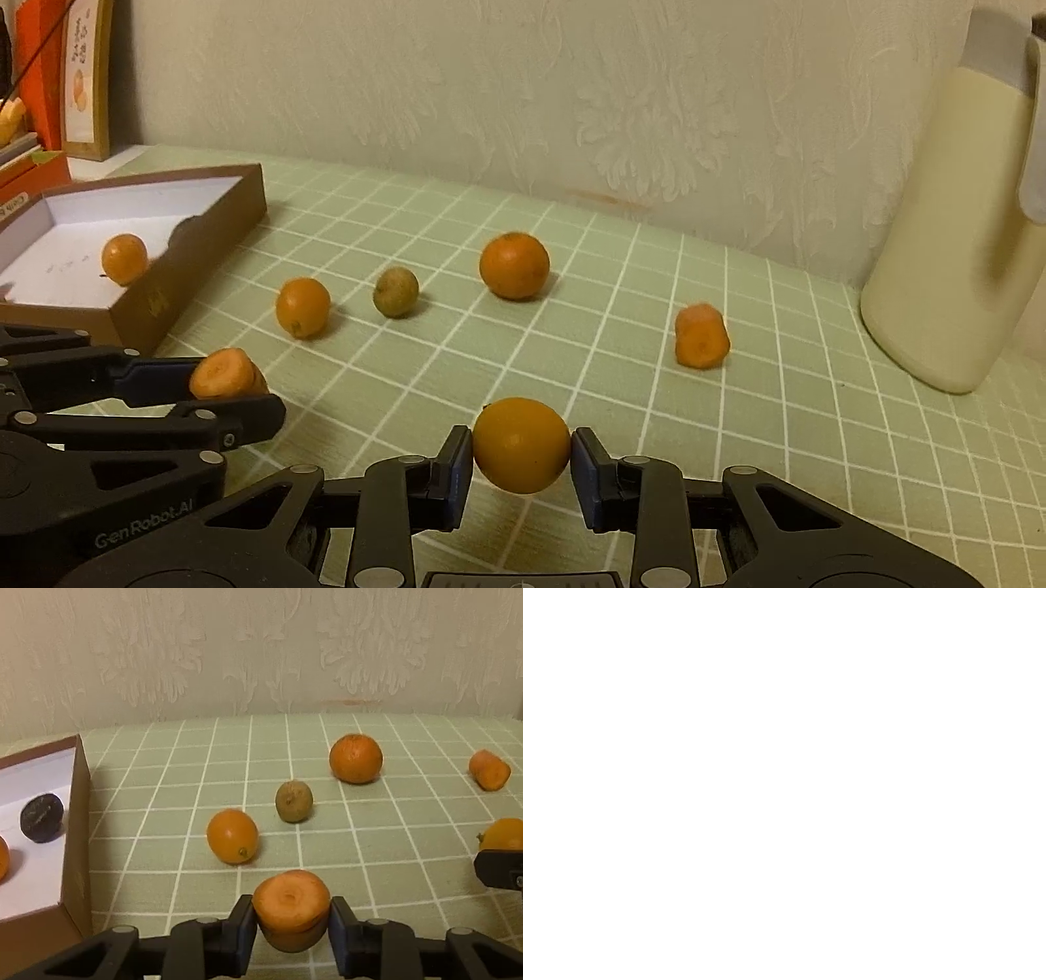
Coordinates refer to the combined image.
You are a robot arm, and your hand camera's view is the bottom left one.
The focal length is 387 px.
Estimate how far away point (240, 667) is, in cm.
42.2
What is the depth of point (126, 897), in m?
0.21
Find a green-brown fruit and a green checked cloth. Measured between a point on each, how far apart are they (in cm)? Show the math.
Green-brown fruit: at (294, 801), depth ≈ 26.0 cm
Green checked cloth: at (407, 876), depth ≈ 22.7 cm
Difference in the image plane ≈ 8.4 cm
Depth difference = 26.0 - 22.7 = 3.3 cm
Distance = sqrt(difference in the image plane^2 + depth difference^2) = sqrt(8.4^2 + 3.3^2) = 9.0 cm
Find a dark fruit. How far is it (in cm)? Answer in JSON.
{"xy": [41, 818], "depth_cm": 23.5}
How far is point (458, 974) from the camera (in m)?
0.08
